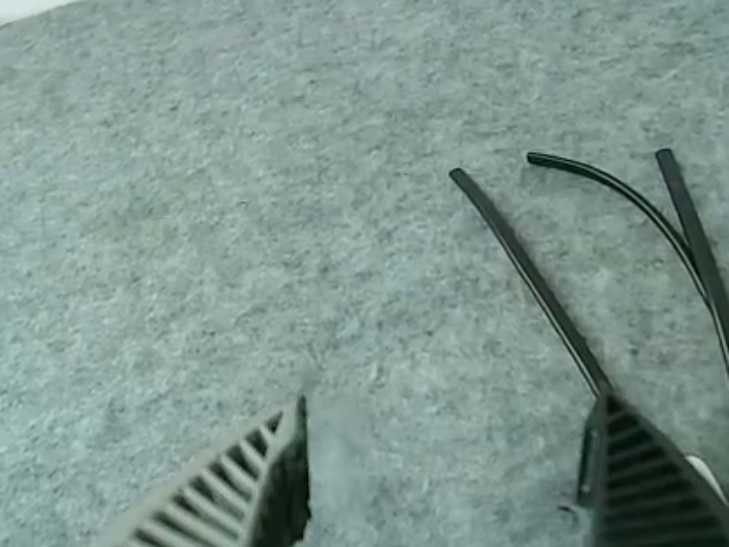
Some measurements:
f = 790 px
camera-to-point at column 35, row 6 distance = 48.1 centimetres
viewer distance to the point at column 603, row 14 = 31.9 centimetres
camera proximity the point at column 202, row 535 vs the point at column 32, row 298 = the point at column 202, row 535
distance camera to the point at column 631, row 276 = 25.0 centimetres
